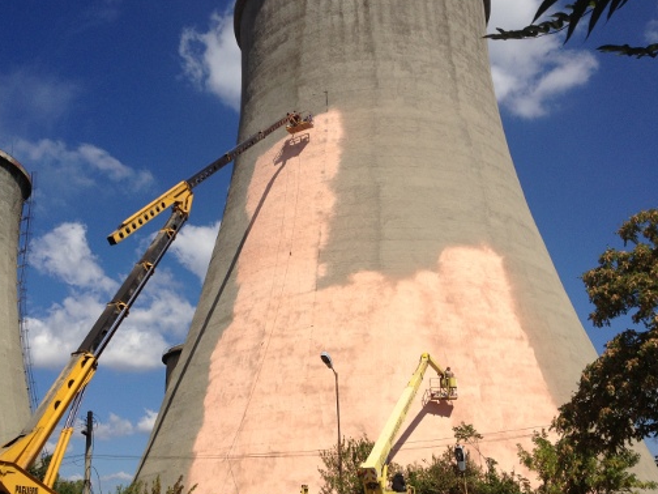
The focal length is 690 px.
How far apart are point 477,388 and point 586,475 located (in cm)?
309

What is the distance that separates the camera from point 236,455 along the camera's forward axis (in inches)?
686

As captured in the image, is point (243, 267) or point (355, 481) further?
point (243, 267)

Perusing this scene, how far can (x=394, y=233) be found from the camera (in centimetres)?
1944

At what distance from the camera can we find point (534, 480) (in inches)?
620

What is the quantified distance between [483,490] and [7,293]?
80.9 feet

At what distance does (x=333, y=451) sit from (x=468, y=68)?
550 inches

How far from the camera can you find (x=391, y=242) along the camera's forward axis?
19.3m

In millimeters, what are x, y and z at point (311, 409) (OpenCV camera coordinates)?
(-441, 4068, 17197)

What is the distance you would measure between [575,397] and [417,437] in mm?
4509

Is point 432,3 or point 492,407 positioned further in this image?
point 432,3

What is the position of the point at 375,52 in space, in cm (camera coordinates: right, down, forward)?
(150, -630, 2259)

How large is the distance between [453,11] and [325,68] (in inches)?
206

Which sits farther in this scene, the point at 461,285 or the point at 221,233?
the point at 221,233

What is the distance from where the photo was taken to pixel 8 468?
44.3ft

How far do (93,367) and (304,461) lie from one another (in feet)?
18.8

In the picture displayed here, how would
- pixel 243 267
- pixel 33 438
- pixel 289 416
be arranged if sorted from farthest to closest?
1. pixel 243 267
2. pixel 289 416
3. pixel 33 438

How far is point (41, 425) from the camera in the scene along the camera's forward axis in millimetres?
14988

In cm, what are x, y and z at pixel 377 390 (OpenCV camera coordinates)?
(121, 352, 1694)

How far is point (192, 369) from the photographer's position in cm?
2055

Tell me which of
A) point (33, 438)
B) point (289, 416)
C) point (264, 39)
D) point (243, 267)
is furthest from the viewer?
point (264, 39)

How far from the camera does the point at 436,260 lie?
19.0 m

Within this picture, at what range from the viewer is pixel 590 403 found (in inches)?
492
